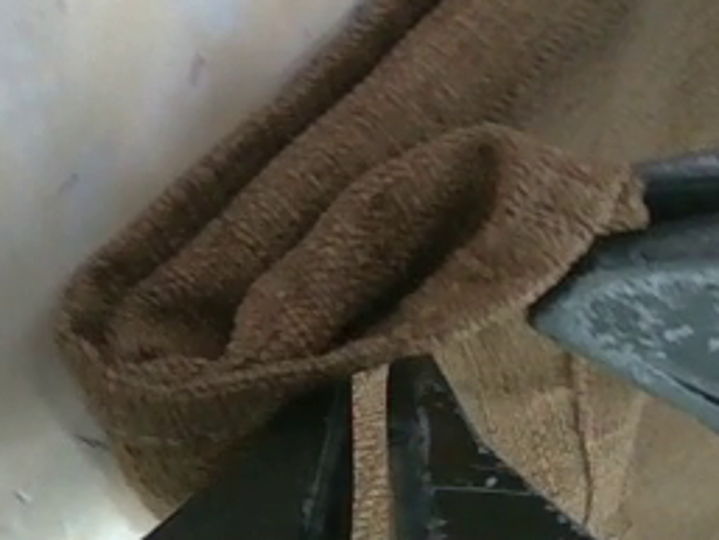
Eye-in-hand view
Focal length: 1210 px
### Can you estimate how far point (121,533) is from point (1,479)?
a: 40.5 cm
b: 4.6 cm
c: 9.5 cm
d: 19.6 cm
b

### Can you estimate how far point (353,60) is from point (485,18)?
2.1 cm.

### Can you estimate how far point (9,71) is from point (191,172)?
2.7 cm.

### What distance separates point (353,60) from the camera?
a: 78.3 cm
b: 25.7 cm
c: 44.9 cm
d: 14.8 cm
d

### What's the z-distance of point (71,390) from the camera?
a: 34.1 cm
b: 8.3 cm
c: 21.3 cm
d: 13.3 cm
d

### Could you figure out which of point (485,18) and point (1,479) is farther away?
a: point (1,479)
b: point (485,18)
b

